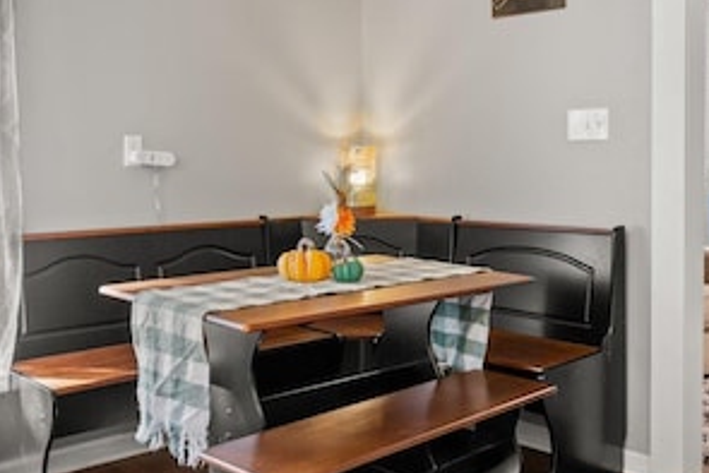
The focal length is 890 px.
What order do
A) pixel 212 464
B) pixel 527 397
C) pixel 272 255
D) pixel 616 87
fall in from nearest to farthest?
pixel 212 464 < pixel 527 397 < pixel 616 87 < pixel 272 255

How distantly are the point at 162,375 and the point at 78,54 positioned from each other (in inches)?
56.1

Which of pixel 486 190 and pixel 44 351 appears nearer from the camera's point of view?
pixel 44 351

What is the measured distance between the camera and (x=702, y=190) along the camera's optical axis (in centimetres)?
339

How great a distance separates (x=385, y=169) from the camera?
455cm

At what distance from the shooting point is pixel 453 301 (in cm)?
331

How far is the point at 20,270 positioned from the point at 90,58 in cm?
89

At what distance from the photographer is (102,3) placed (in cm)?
352

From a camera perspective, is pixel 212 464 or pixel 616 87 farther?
pixel 616 87

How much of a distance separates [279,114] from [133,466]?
1.70m

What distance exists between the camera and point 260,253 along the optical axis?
409cm

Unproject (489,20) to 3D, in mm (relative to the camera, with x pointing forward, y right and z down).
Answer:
(3970, 608, -981)

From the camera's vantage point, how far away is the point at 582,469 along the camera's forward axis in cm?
336

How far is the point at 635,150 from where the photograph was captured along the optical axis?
346 centimetres

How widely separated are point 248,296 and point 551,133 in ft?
5.36

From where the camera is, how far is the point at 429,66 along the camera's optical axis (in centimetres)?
426

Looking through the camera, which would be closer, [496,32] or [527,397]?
[527,397]

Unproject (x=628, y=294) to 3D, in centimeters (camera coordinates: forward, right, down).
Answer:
(352, 107, 22)

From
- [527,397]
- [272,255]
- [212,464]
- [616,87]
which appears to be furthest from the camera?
[272,255]

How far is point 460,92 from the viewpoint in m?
4.13

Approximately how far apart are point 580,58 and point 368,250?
1.37 meters

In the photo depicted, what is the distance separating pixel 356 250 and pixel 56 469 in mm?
1624

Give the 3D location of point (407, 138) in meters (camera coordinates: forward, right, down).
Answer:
(4.41, 0.26, -0.50)
